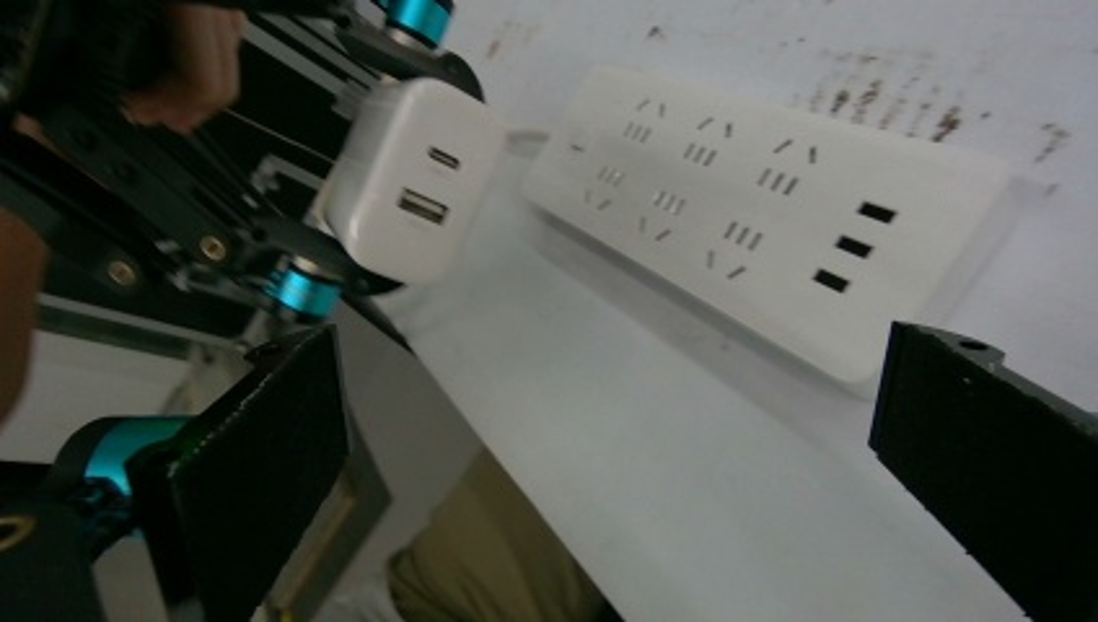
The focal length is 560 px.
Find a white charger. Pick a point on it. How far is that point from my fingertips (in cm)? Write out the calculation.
Where the fingertips would meet: at (592, 353), depth ≈ 11.2 cm
White charger: at (402, 193), depth ≈ 13.0 cm
Ahead = object depth − fingertip depth = 13.0 − 11.2 = 1.8 cm
Right of the fingertips ≈ -4.2 cm
Down from the fingertips ≈ -3.6 cm
Straight-line distance = √(ahead² + right² + down²) = √(1.8² + (-4.2)² + (-3.6)²) = 5.8 cm
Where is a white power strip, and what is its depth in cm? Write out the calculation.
Position in the image: (824, 224)
Edge pixels: (708, 302), (818, 117)
Size in the image = √((818 − 708)² + (302 − 117)²) = 215 px
True size ≈ 8.5 cm
Depth = focal length × true size / size in the image = 560 × 8.5 / 215 = 22.1 cm
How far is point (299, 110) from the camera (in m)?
1.54
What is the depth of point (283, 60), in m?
1.47
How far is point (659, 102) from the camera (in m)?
0.28
